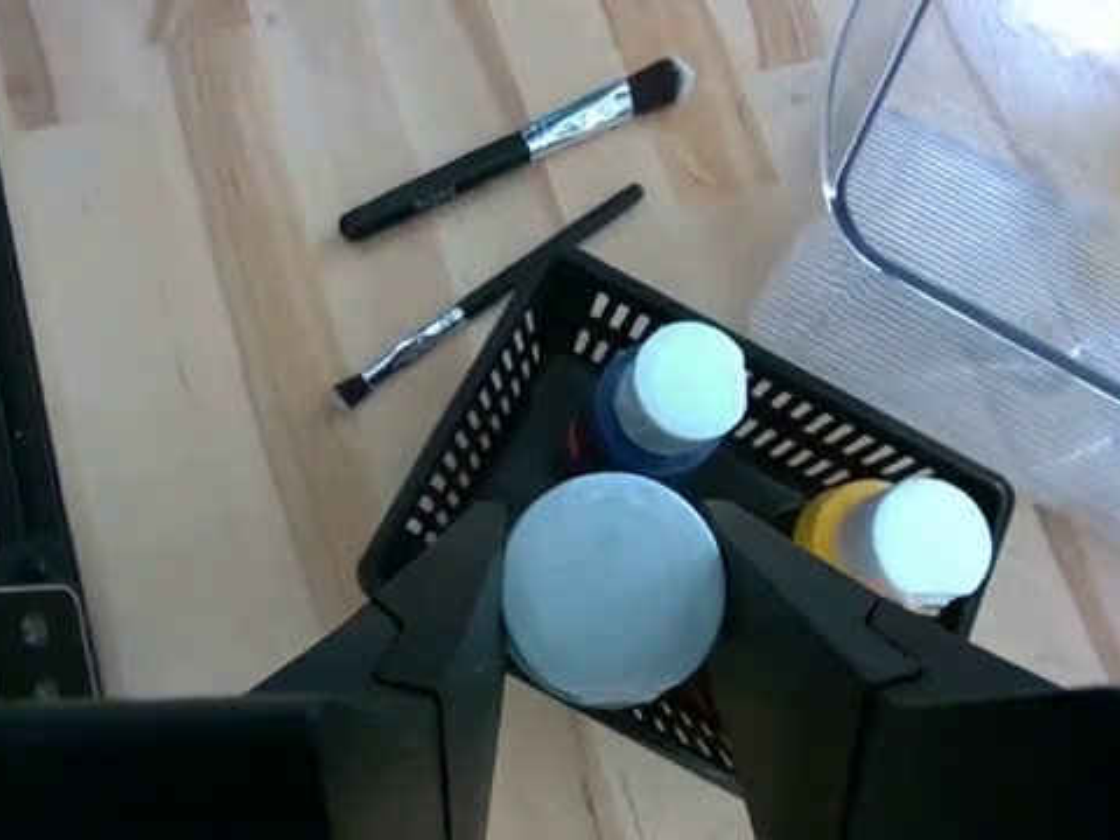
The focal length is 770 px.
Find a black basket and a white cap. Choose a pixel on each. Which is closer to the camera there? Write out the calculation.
Black basket: at (810, 442), depth ~ 24.1 cm
White cap: at (612, 570), depth ~ 9.0 cm
Depths: 9.0 < 24.1
Closer to the camera: white cap
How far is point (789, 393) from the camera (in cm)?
22.6
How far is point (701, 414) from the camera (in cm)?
16.4
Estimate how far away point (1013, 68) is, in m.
0.32
